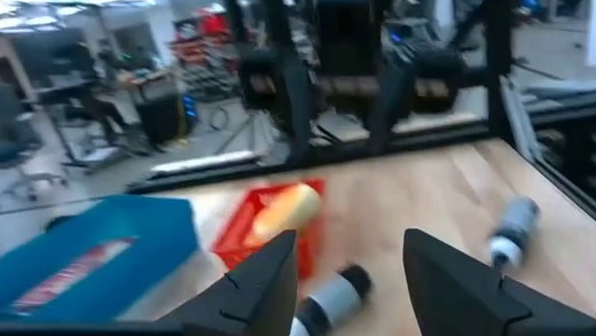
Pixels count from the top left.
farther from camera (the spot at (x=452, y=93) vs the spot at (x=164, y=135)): The spot at (x=164, y=135).
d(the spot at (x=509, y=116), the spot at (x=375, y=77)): 0.42 meters.
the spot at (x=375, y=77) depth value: 0.27 meters.
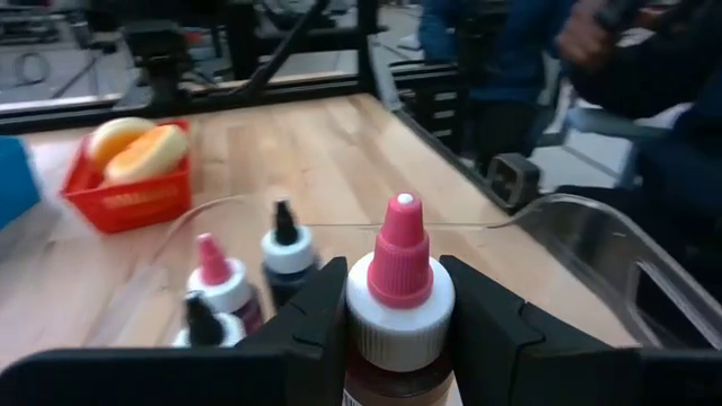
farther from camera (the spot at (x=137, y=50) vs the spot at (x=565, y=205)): The spot at (x=137, y=50).
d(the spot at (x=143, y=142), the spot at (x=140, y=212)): 0.07 meters.
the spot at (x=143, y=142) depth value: 0.37 meters.
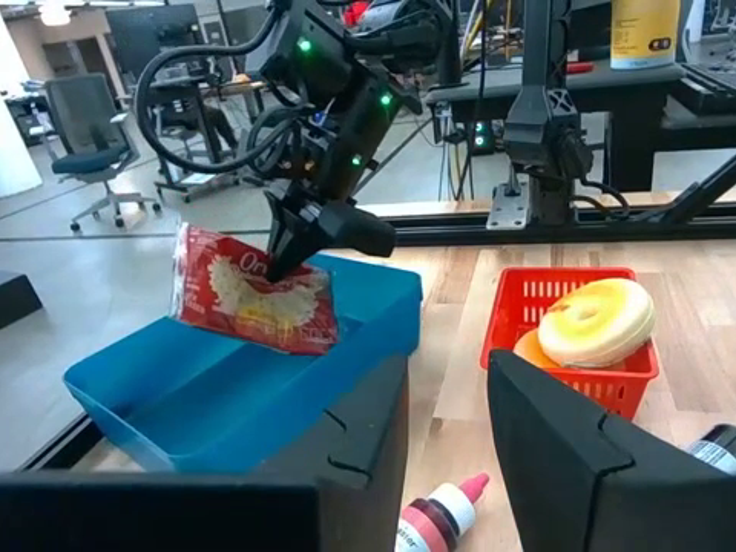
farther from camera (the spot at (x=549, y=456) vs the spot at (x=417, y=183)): The spot at (x=417, y=183).
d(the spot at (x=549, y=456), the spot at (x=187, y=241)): 0.36 meters.
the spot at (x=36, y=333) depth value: 2.66 meters.
